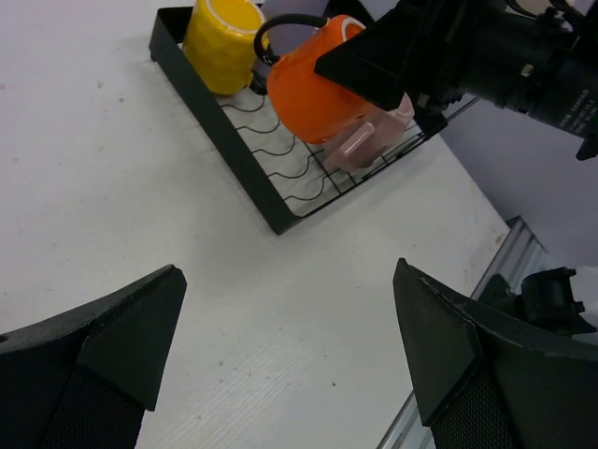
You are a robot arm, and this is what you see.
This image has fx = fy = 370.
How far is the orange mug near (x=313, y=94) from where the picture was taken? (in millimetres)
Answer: 302mm.
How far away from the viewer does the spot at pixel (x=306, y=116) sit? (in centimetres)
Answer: 31.7cm.
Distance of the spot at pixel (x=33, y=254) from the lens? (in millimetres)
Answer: 314mm.
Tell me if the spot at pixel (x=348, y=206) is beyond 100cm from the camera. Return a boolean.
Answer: False
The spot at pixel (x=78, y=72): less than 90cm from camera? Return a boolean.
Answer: True
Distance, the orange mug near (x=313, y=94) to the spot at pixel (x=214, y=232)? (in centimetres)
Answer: 19.2cm.
